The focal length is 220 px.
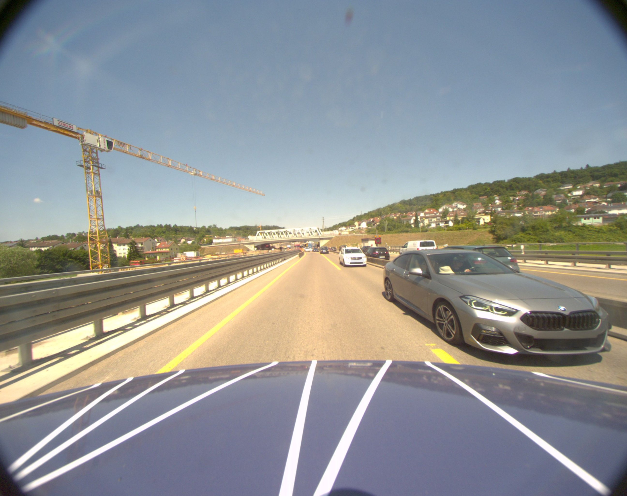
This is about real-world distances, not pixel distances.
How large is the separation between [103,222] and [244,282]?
52.4 metres

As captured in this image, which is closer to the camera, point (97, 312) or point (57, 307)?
point (57, 307)

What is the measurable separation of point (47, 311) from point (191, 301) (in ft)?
12.6

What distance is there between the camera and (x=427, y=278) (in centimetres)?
465

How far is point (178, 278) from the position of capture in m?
5.90

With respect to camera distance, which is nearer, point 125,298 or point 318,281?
point 125,298

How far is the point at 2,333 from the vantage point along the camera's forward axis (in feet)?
8.36

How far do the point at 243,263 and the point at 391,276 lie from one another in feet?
26.3

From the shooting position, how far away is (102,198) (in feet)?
146

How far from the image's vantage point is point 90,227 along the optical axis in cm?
4334

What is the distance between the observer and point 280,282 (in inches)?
438

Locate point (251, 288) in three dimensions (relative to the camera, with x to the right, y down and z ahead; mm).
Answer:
(-2733, 1651, 9511)

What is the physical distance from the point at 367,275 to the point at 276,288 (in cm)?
538

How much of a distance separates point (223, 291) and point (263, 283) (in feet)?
8.04

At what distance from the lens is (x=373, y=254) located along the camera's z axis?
2065cm

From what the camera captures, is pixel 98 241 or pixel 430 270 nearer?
pixel 430 270

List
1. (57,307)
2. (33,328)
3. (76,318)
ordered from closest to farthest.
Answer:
(33,328) → (57,307) → (76,318)

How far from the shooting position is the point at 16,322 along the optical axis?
2720 mm

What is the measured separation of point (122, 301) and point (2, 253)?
7322 cm

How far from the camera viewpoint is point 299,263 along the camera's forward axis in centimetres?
2321

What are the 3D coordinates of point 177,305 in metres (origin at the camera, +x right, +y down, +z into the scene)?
(-4.18, 1.67, 6.72)

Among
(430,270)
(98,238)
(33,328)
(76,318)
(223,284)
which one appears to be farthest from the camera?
(98,238)

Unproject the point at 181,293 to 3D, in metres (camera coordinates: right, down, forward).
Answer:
(-3.66, 1.18, 6.05)
